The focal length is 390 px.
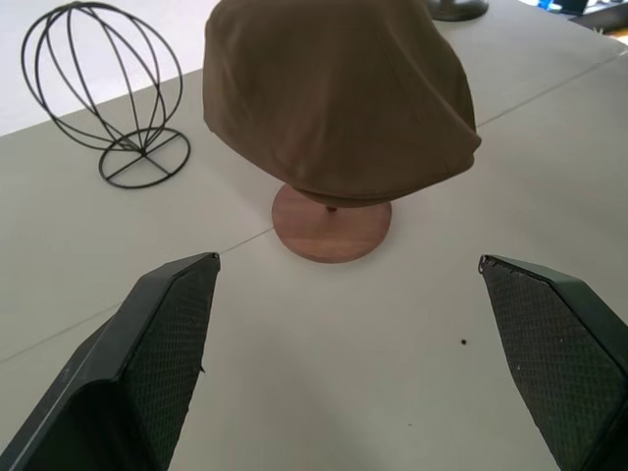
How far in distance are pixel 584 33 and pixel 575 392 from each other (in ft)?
2.866

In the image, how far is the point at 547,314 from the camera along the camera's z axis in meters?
0.076

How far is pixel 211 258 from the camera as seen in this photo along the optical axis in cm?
9.6

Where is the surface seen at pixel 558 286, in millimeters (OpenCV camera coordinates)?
(48, 10, 75)

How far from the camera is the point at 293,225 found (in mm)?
443

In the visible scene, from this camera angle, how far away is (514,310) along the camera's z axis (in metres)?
0.088

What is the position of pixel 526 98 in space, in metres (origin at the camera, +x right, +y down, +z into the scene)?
(0.326, -0.211, 0.587)

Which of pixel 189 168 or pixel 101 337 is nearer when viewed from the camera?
pixel 101 337

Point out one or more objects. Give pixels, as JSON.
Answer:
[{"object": "black wire globe form", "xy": [103, 93]}]

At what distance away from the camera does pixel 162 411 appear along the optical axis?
0.220 feet

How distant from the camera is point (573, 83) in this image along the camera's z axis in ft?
1.991

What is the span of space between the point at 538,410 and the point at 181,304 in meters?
0.075

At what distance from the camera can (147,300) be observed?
0.070 meters

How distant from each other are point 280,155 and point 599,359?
0.720ft

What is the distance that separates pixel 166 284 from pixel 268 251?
36.1 cm

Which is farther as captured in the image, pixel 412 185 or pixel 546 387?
pixel 412 185

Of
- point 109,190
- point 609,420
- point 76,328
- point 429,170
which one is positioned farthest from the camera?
point 109,190

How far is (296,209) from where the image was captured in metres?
0.456
